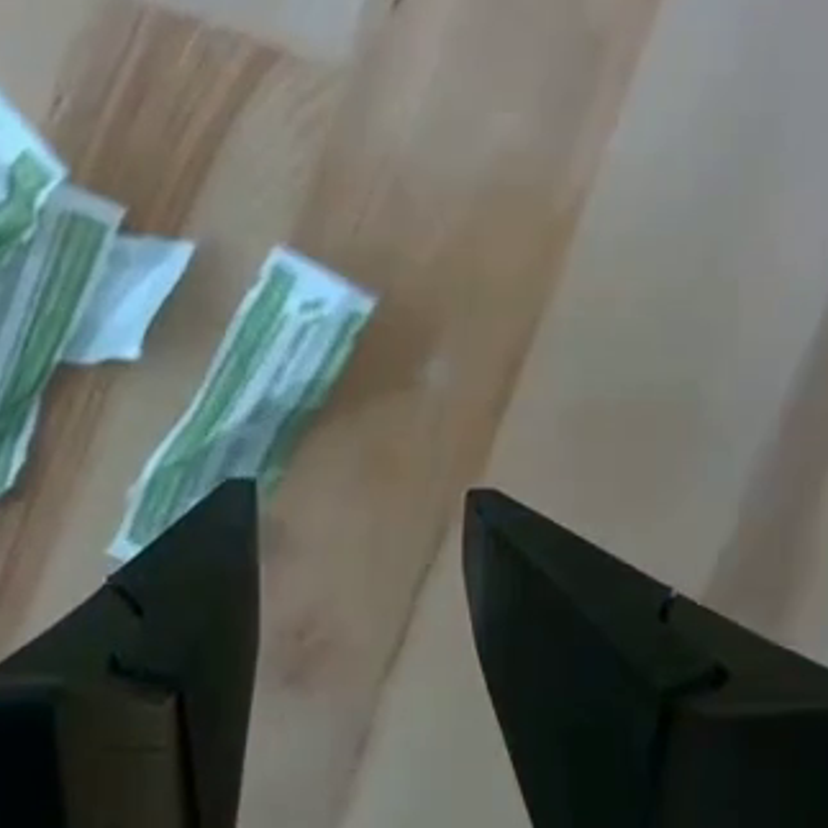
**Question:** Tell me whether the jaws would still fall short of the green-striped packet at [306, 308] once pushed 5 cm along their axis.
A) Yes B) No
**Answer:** B) No

